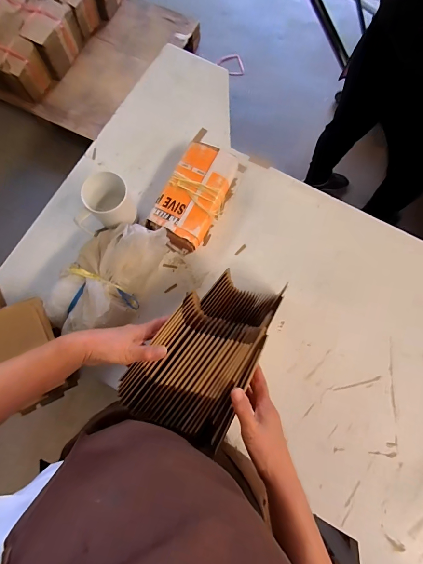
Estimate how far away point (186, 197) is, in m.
0.631
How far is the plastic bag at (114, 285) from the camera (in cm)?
58.4
